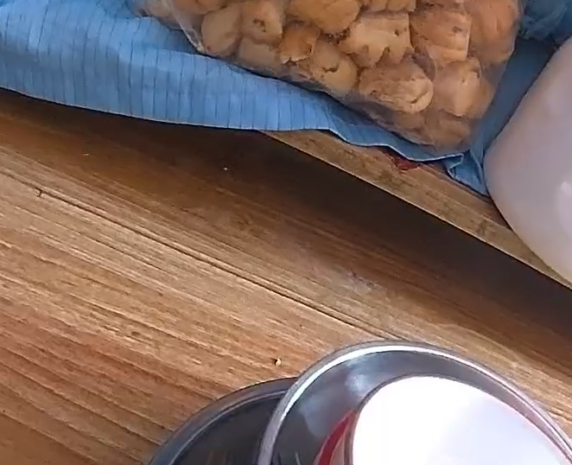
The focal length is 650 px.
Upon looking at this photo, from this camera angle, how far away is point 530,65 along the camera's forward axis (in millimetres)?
301

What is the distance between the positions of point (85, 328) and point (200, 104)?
10.7 cm

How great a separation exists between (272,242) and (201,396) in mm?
108

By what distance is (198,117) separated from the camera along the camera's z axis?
27.5 centimetres

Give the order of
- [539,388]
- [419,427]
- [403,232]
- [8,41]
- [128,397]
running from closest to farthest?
[419,427] < [128,397] < [8,41] < [539,388] < [403,232]

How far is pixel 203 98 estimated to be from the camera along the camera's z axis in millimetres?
271

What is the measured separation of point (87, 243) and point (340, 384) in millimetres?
139

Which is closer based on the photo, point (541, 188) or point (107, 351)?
point (107, 351)

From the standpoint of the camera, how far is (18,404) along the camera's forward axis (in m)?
0.188

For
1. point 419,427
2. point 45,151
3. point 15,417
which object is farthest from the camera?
point 45,151

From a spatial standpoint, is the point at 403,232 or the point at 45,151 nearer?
the point at 45,151

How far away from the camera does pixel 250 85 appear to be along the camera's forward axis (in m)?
0.273

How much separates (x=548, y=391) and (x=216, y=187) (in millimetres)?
210

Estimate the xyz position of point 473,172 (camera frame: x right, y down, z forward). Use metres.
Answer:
(0.091, -0.031, 0.308)

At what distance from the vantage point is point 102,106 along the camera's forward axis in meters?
0.275

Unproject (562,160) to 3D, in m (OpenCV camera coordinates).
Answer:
(0.119, -0.034, 0.261)

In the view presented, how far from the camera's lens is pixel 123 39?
0.262 meters

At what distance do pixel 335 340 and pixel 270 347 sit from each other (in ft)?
0.118

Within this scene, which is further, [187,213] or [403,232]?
[403,232]

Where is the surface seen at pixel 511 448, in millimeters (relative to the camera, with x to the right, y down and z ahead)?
(66, 60, 170)

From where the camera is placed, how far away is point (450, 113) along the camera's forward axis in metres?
0.283

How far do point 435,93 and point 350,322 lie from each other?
0.111 m

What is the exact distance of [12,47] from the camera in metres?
0.259
